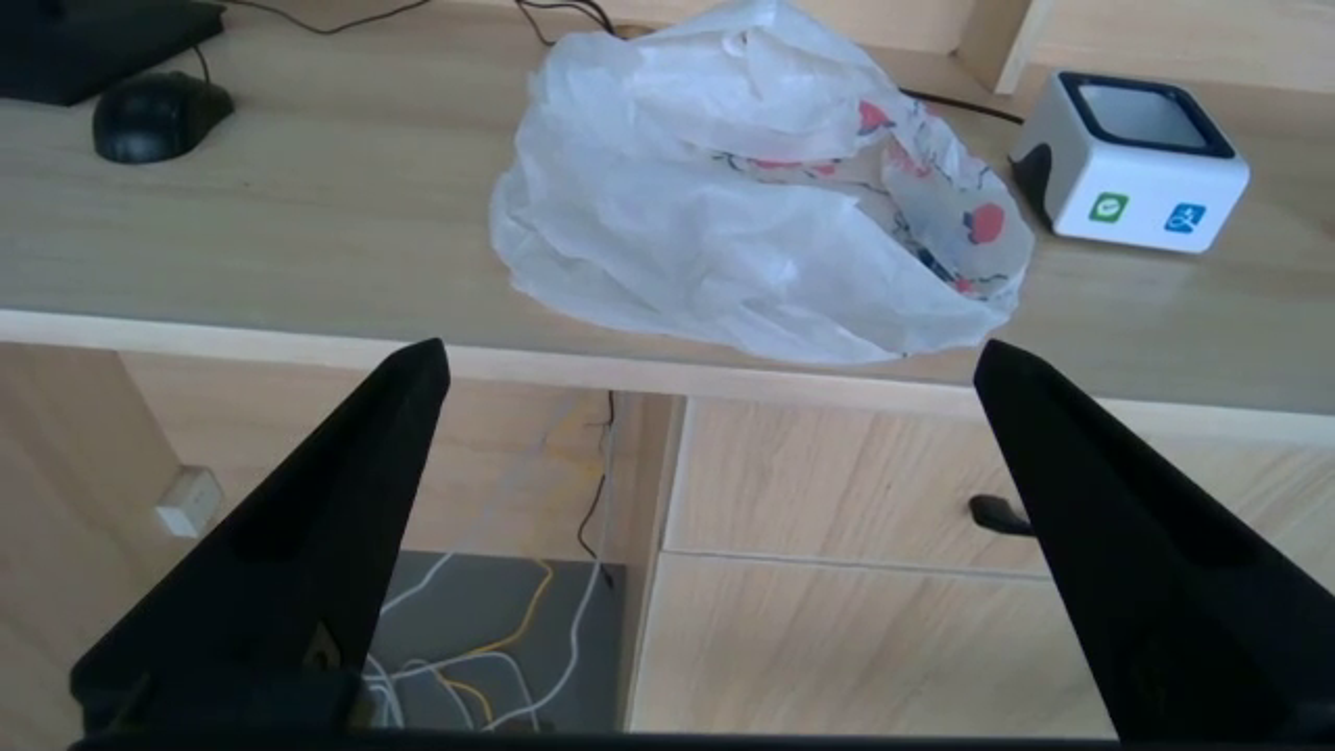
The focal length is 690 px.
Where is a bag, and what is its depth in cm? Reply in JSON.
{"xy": [754, 188], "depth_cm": 23.9}
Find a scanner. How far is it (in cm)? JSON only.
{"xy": [1137, 155], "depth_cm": 41.0}
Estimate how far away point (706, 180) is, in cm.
24.3
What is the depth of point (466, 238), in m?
0.38
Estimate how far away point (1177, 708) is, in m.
0.08
